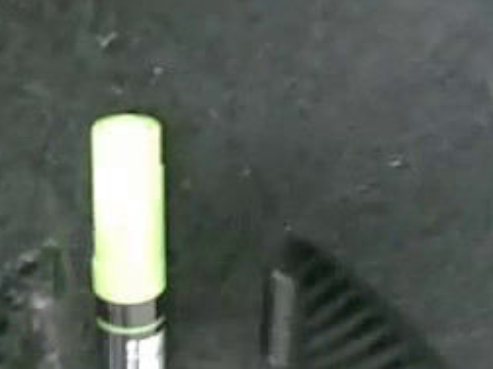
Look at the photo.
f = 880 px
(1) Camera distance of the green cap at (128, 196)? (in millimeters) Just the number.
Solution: 123
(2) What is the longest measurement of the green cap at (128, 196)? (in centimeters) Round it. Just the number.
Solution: 3
